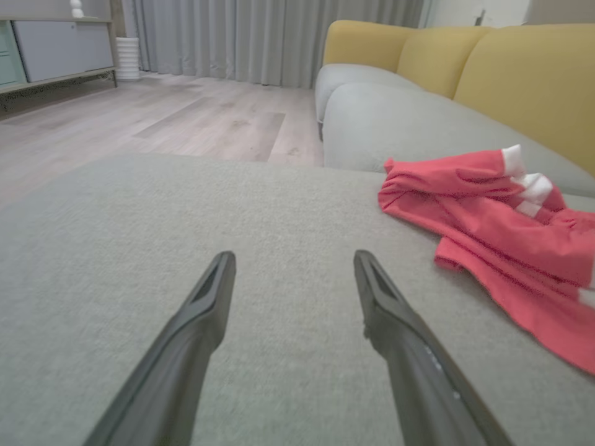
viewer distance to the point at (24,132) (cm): 152
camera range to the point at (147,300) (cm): 20
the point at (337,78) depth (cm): 181
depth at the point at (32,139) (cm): 145
